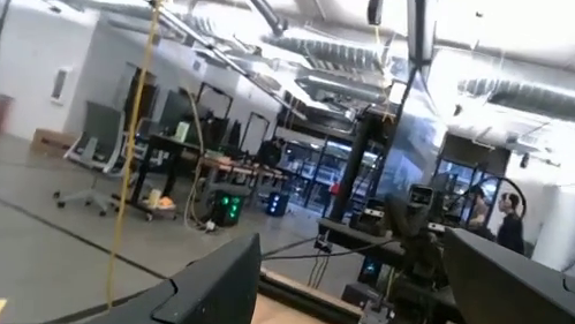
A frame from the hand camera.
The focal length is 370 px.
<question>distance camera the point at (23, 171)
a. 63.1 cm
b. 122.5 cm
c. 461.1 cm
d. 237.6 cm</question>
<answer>c</answer>
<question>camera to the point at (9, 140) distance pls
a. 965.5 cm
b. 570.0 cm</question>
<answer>b</answer>
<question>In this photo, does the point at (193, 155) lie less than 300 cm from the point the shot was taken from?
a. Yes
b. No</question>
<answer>b</answer>
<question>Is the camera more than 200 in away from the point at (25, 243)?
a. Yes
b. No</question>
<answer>b</answer>
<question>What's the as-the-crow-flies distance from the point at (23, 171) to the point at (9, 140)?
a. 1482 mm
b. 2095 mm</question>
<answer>a</answer>
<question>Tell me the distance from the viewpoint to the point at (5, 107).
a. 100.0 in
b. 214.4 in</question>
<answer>b</answer>
